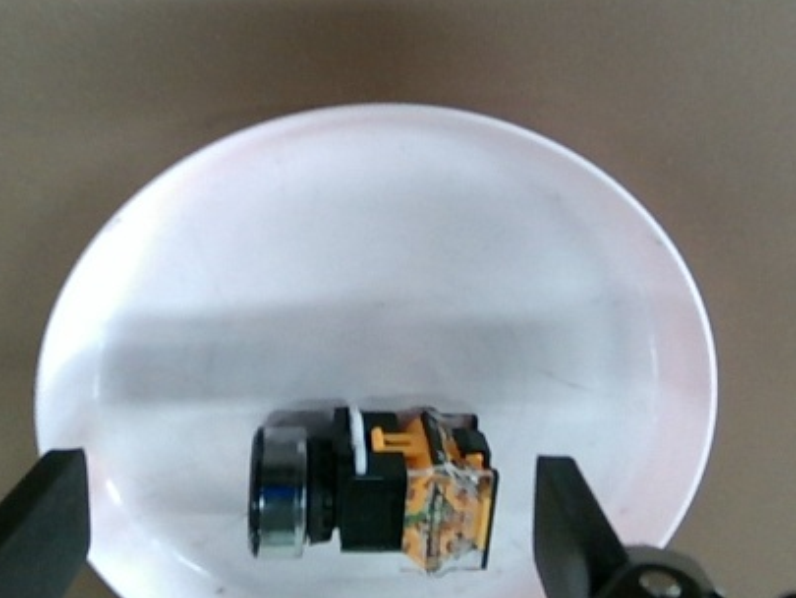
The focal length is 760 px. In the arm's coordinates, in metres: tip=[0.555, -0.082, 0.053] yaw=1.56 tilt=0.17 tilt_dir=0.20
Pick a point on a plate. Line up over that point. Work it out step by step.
Plate: at (366, 240)
Spot straight below the gripper: (321, 348)
Offset right in the picture ~ 0.014 m
Offset up in the picture ~ 0.033 m
Picture right, in the arm's axes = (cos(yaw), sin(yaw)) = (cos(1.56), sin(1.56)) = (0.011, 1.000)
Picture up, in the arm's axes = (-sin(yaw), cos(yaw)) = (-1.000, 0.011)
Move = offset right * picture right + offset up * picture up = 0.014 * (0.011, 1.000) + 0.033 * (-1.000, 0.011) = (-0.033, 0.014) m
Goal = tip + move = (0.555, -0.082) + (-0.033, 0.014) = (0.522, -0.068) m
Length of the move = sqrt((-0.033)**2 + 0.014**2) = 0.036 m
Lined up before moving (within 0.02 m)? 0.036 >= 0.02, so no
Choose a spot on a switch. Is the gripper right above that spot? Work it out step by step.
Switch: at (374, 484)
Spot straight below the gripper: (321, 348)
Offset right in the picture ~ 0.013 m
Offset up in the picture ~ -0.025 m
Picture right, in the arm's axes = (cos(yaw), sin(yaw)) = (cos(1.56), sin(1.56)) = (0.011, 1.000)
Picture up, in the arm's axes = (-sin(yaw), cos(yaw)) = (-1.000, 0.011)
Move = offset right * picture right + offset up * picture up = 0.013 * (0.011, 1.000) + (-0.025) * (-1.000, 0.011) = (0.025, 0.013) m
Goal = tip + move = (0.555, -0.082) + (0.025, 0.013) = (0.580, -0.069) m
Length of the move = sqrt(0.025**2 + 0.013**2) = 0.028 m
Lined up (within 0.02 m)? 0.028 >= 0.02, so no
